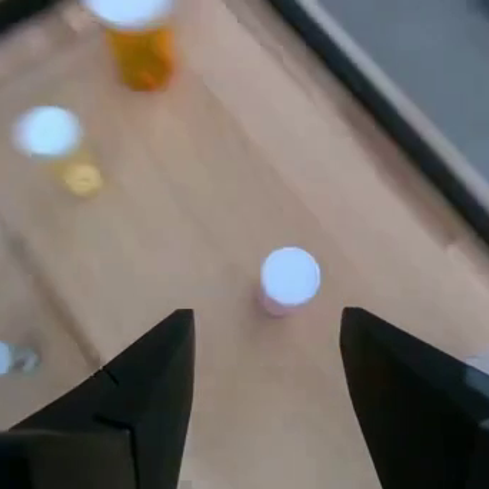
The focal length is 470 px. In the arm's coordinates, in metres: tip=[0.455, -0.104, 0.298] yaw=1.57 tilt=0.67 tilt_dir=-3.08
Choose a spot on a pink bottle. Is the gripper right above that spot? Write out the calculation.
Pink bottle: at (288, 279)
Going straight down, the gripper lands at: (268, 376)
Error right in the picture ≈ 0.008 m
Error up in the picture ≈ 0.038 m
Picture right, in the arm's axes = (cos(yaw), sin(yaw)) = (cos(1.57), sin(1.57)) = (0.001, 1.000)
Picture up, in the arm's axes = (-sin(yaw), cos(yaw)) = (-1.000, 0.001)
Move = error right · picture right + error up · picture up = 0.008 · (0.001, 1.000) + 0.038 · (-1.000, 0.001) = (-0.038, 0.008) m
Target = tip + move = (0.455, -0.104) + (-0.038, 0.008) = (0.417, -0.096) m
Distance to move = √((-0.038)² + 0.008²) = 0.039 m
Lined up (within 0.02 m)? 0.039 ≥ 0.02, so no
